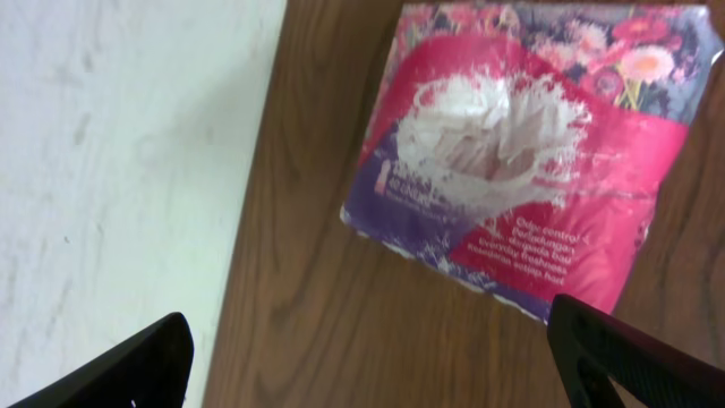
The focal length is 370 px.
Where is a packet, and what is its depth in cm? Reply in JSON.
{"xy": [539, 95], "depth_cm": 14.0}
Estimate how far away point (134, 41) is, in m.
0.244
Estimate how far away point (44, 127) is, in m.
0.220
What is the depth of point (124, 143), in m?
0.254
